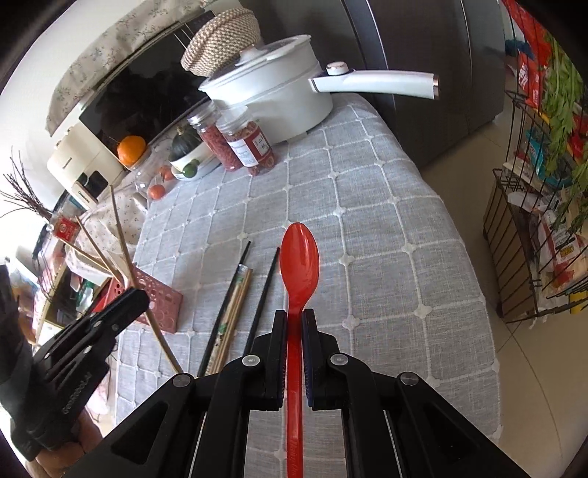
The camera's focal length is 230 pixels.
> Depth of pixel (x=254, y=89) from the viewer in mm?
roughly 284 mm
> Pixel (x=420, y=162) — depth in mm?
roughly 557 mm
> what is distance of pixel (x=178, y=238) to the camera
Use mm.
roughly 394 mm
